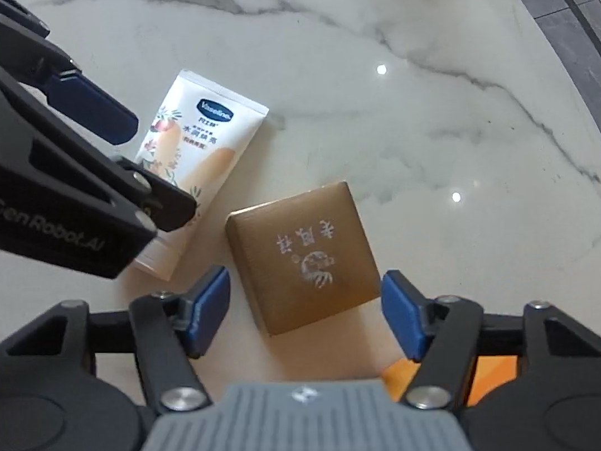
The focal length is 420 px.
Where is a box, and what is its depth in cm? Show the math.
Position in the image: (306, 265)
Edge pixels: (283, 199), (324, 317)
Size in the image = sqrt((324 - 283)**2 + (317 - 199)**2) = 125 px
Real size ~ 5.6 cm
Distance from the camera = focal length * real size / size in the image = 420 * 5.6 / 125 = 18.8 cm
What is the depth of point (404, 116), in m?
0.266
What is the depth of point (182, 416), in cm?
5.0
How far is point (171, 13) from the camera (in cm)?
24.6
